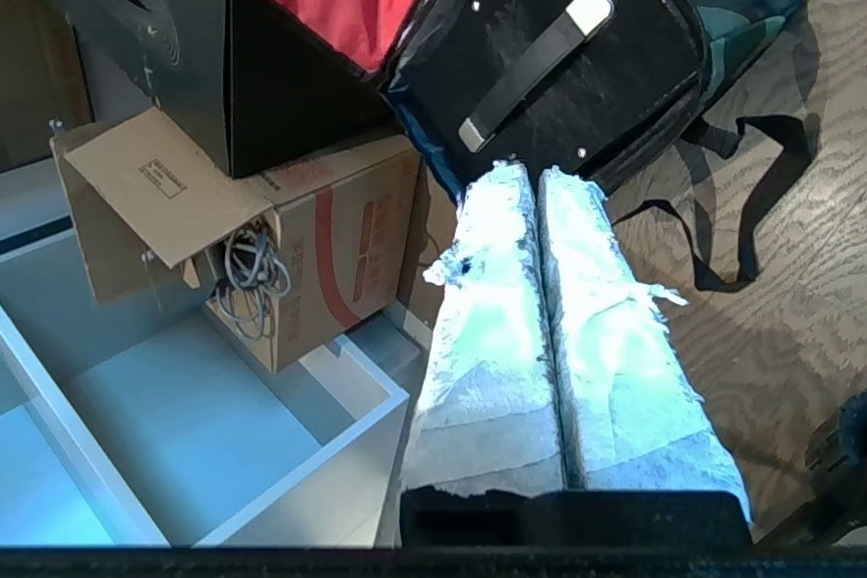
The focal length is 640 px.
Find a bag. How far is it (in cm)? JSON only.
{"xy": [551, 4], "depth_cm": 46.6}
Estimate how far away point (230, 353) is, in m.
1.289
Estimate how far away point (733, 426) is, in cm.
69.6
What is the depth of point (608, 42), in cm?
44.9
